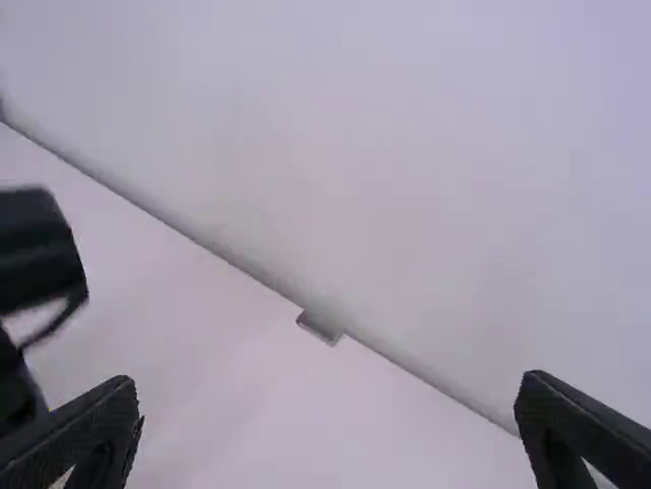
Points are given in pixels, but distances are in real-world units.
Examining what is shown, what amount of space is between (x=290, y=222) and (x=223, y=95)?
18.3cm

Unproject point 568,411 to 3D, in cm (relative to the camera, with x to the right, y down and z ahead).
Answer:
(4.6, 3.1, 7.5)

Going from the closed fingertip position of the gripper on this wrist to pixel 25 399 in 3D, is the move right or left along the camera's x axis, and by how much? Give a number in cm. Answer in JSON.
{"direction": "left", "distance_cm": 19.1}

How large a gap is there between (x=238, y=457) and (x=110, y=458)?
14.25 inches

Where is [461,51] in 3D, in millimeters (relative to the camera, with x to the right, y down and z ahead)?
(119, -175, 351)

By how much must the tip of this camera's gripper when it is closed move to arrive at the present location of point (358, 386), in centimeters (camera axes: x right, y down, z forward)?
(3.9, 13.7, 40.6)

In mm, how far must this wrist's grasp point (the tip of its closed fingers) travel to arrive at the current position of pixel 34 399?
253

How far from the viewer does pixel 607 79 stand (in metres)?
0.311

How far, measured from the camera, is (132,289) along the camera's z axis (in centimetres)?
52.5

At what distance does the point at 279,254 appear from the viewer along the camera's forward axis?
58.4 cm

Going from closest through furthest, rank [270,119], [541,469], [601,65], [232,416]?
[541,469] → [601,65] → [232,416] → [270,119]

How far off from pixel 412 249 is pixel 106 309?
38.3 centimetres

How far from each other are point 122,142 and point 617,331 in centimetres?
71.3

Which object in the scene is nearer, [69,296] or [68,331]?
[69,296]

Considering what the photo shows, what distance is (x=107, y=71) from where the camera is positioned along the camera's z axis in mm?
579

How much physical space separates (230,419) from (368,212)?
279mm

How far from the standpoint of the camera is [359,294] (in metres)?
0.545

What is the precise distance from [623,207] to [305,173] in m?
0.328

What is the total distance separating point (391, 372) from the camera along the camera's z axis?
0.530 metres

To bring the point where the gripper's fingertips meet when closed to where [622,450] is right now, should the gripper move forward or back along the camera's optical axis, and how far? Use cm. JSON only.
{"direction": "back", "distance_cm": 3.3}

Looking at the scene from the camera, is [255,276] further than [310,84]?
Yes

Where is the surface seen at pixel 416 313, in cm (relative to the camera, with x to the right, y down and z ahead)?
(11.5, 8.2, 51.2)

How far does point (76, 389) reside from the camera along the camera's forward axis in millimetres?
412

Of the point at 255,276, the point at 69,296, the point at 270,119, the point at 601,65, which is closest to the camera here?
the point at 69,296

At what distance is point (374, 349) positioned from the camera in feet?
1.899

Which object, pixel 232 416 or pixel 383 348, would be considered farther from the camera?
pixel 383 348

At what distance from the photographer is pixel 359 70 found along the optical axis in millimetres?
404
